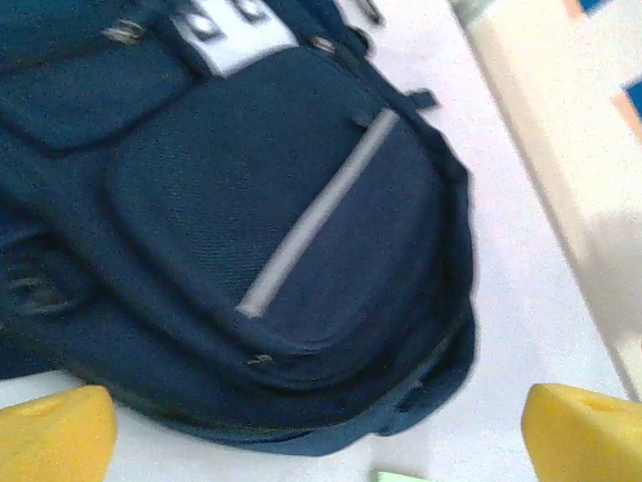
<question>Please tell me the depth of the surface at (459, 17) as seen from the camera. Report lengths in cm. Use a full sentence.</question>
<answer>The image puts the surface at (459, 17) at a depth of 68.1 cm.</answer>
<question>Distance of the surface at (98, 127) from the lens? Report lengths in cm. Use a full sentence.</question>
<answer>From the viewpoint of this photo, the surface at (98, 127) is 21.3 cm away.</answer>
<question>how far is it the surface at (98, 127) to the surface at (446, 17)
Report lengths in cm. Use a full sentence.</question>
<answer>The 3D distance between the surface at (98, 127) and the surface at (446, 17) comes to 57.8 cm.</answer>
